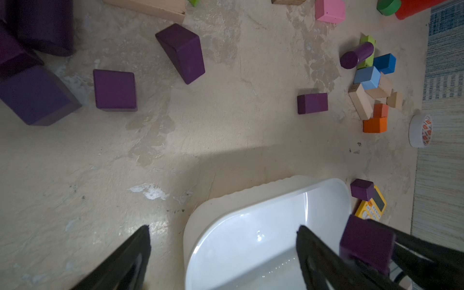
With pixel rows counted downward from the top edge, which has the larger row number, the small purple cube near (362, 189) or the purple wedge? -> the small purple cube
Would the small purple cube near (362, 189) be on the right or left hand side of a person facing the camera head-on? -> left
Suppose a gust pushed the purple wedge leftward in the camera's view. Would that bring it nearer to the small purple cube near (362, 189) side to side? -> no
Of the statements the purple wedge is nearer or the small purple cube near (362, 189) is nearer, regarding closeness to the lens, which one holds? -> the purple wedge is nearer
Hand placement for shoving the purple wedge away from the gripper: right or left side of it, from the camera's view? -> right
